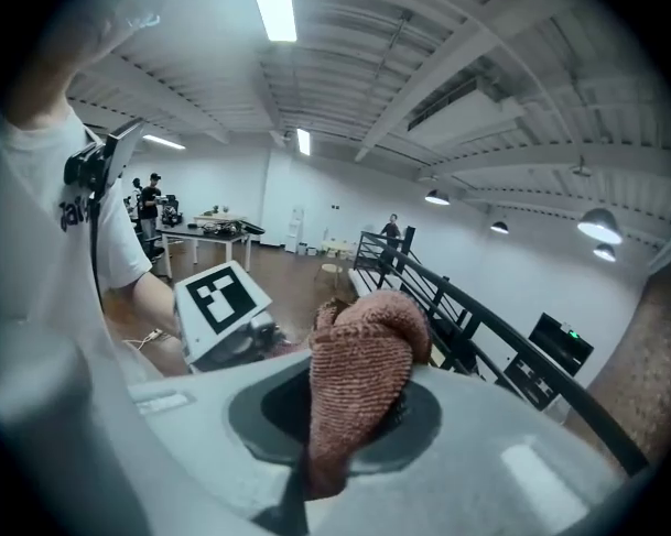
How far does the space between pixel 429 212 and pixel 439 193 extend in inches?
66.69

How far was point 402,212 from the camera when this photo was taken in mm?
4413

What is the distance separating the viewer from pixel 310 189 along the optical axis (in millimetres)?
4090

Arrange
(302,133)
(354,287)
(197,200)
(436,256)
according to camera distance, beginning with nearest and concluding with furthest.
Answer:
(302,133) < (354,287) < (197,200) < (436,256)

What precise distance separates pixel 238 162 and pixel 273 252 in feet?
8.556

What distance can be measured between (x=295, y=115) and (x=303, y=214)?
92.48 inches

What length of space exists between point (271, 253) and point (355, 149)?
344.6 centimetres

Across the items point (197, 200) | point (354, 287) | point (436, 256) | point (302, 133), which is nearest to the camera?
point (302, 133)

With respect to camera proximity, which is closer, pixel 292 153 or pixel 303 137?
pixel 303 137

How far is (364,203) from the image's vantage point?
429.4 centimetres

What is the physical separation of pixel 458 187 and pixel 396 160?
2264mm

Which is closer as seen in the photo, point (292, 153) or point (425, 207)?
point (292, 153)

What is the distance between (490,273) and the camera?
14.168ft

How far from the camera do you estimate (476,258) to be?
16.503 feet

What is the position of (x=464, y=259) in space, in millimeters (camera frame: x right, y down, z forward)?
(4565, -307, 5010)

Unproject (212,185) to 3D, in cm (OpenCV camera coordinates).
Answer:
(-338.7, -224.3, 371.1)

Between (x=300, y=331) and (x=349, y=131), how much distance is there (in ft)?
12.454

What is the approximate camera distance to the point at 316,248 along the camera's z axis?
15.380 feet

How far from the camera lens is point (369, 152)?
3785mm

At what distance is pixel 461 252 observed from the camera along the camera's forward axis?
491.2 centimetres

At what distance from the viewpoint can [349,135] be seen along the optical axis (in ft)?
10.116

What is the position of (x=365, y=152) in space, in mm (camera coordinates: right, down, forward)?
(631, -2516, 3158)

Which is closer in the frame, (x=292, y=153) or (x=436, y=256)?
(x=292, y=153)
